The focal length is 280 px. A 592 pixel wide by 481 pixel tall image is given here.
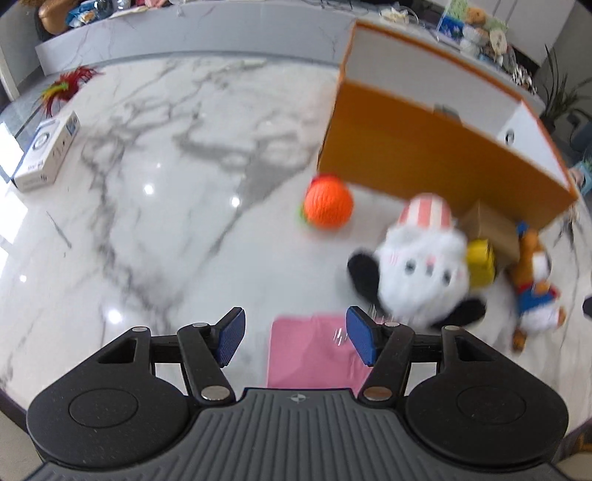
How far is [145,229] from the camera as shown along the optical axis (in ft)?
0.754

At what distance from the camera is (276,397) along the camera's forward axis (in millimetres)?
61

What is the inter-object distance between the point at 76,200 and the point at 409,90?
1.549ft

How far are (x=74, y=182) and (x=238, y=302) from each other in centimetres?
25.2

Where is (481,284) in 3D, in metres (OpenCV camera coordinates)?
(0.169, 0.033, 0.212)

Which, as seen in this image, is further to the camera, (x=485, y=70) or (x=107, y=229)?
(x=485, y=70)

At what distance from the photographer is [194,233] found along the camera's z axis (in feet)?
0.770

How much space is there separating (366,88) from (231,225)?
6.34 inches

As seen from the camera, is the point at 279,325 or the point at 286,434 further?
the point at 279,325

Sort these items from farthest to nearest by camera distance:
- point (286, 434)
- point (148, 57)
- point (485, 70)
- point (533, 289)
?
point (148, 57)
point (485, 70)
point (533, 289)
point (286, 434)

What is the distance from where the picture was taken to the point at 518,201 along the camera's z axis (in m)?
0.219

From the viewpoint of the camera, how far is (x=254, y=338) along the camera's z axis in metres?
0.201

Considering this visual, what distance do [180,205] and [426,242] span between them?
0.707 feet

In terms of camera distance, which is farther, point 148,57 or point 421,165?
point 148,57

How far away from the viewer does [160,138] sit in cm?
28.3

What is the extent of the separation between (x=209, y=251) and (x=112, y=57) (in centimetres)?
181.2

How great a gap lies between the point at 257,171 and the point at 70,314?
234 mm

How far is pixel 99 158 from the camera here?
262 mm

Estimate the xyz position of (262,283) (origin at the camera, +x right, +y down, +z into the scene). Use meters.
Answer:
(-0.028, 0.028, 0.222)

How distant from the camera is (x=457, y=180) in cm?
22.7

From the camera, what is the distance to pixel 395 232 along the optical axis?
0.193 m

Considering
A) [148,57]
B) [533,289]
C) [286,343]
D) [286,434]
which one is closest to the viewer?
[286,434]

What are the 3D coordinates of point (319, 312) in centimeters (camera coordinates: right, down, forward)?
(1.7, 5.1, 21.7)
